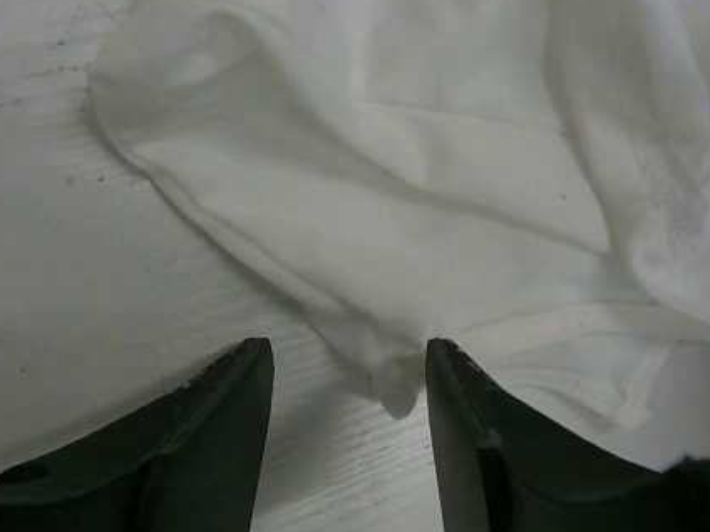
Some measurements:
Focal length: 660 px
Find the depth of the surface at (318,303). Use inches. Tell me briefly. Along the camera's viewing axis, the surface at (318,303) is 6.1 inches out.
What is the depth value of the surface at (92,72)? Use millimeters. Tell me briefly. In camera coordinates, the surface at (92,72) has a depth of 137 millimeters.
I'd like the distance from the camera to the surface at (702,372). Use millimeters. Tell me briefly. In this image, the depth of the surface at (702,372) is roughly 210 millimeters.
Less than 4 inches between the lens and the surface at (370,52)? No
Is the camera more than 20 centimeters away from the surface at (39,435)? No
